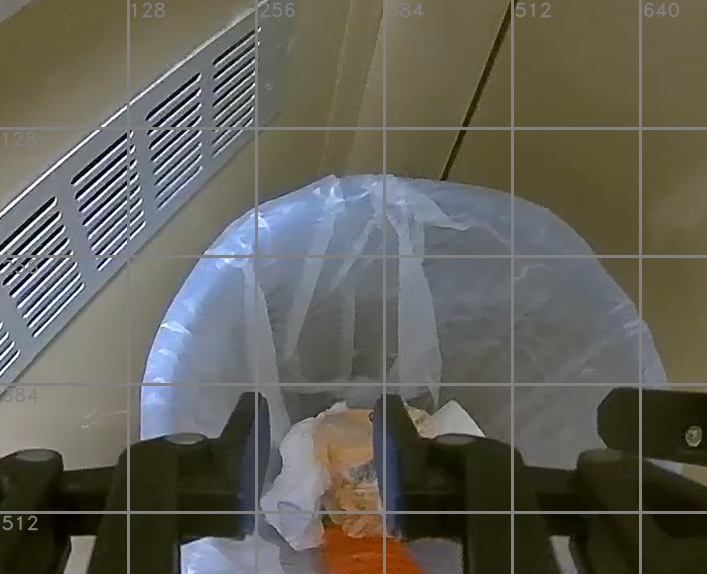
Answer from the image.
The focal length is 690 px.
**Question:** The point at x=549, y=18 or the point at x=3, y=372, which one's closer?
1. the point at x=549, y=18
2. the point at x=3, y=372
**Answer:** 2

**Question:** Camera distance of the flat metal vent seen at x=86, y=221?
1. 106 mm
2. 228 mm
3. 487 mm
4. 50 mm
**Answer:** 2

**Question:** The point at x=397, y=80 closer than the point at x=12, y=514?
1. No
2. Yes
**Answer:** 1

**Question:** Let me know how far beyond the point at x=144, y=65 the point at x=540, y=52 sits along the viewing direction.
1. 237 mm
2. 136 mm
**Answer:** 2

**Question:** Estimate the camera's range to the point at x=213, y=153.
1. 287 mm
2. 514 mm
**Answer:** 1

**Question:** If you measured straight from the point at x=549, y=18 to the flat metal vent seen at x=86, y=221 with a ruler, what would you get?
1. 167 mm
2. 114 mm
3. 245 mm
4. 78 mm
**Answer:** 3

